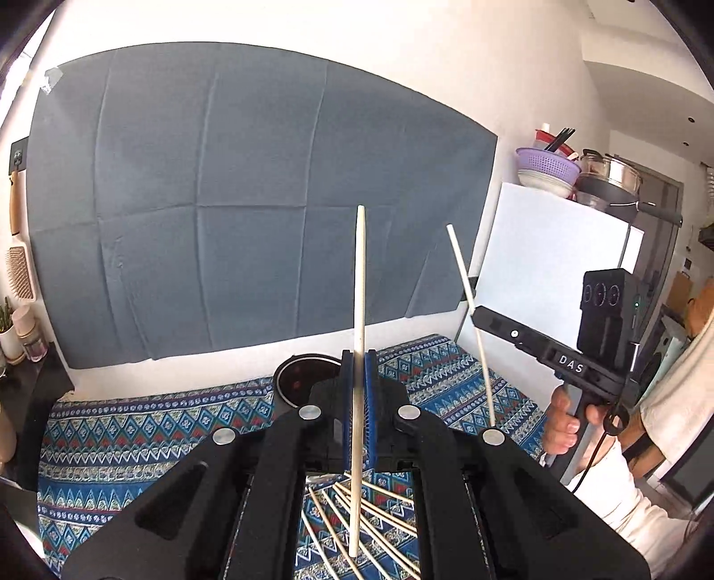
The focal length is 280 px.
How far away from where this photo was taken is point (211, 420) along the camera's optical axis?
0.38 metres

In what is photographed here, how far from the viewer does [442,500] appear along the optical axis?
1.78 inches

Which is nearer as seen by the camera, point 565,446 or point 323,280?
point 565,446

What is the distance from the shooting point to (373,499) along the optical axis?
31.2 cm

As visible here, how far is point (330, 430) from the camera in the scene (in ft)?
0.25

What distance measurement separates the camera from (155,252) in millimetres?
385

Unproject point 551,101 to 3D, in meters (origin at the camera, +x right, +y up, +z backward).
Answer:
(0.875, 0.848, -0.770)

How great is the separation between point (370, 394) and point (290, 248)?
0.47 m

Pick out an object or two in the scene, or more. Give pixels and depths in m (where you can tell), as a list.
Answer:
- black cylindrical holder [300, 379]: 0.352 m
- grey cloth [222, 200]: 0.418 m
- blue patterned tablecloth [133, 428]
- wooden chopstick [359, 285]
- white board [549, 249]: 0.686 m

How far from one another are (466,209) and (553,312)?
0.42m

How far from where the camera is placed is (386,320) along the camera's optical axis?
0.77 m

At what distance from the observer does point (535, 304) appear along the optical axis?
2.454 ft

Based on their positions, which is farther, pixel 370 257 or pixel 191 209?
pixel 370 257

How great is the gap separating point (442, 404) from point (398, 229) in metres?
0.41

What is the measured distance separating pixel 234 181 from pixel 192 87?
0.20 m

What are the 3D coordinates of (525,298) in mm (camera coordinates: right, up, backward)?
(554, -24, -777)

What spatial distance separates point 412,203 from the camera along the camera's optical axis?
0.64 metres

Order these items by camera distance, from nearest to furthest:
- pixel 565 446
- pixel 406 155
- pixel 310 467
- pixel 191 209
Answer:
pixel 310 467 < pixel 565 446 < pixel 191 209 < pixel 406 155
